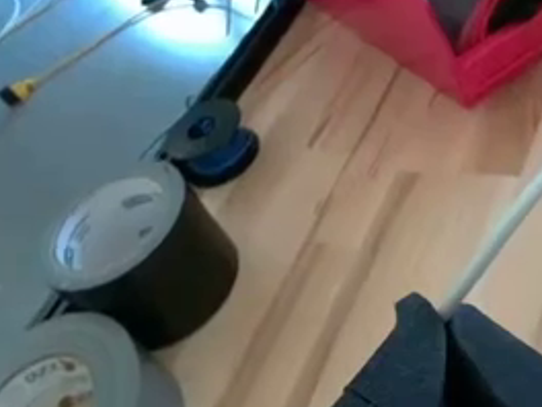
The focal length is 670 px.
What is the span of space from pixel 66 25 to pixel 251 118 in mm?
2831

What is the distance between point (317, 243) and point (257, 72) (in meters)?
0.235

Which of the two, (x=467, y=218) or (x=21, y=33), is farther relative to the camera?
(x=21, y=33)

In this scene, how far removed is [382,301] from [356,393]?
1.100 feet

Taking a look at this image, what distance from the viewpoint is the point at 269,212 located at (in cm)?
49.7

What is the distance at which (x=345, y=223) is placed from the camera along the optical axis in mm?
458

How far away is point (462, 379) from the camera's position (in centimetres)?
8.2

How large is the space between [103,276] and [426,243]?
0.650 feet

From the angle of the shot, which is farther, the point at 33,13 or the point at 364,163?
the point at 33,13

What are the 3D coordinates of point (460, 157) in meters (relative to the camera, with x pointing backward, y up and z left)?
(-0.452, 0.032, -0.133)

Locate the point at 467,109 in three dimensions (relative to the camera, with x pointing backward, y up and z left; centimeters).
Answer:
(-48.1, 6.9, -14.6)

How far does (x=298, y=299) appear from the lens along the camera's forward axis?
1.412 ft

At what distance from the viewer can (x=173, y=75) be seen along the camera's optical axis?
8.167 ft

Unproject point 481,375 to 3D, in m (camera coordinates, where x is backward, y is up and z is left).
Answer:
(-0.075, -0.020, -0.025)

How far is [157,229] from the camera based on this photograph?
16.62 inches

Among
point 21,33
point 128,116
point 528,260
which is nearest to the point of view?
point 528,260

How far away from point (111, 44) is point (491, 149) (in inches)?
103.18

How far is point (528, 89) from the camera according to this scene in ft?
1.540

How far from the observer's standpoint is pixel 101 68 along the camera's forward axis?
2743 mm

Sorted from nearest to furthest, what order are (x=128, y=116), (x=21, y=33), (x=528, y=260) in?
1. (x=528, y=260)
2. (x=128, y=116)
3. (x=21, y=33)

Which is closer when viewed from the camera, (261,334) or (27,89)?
(261,334)

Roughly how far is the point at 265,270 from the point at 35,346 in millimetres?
150

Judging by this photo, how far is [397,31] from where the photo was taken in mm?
505
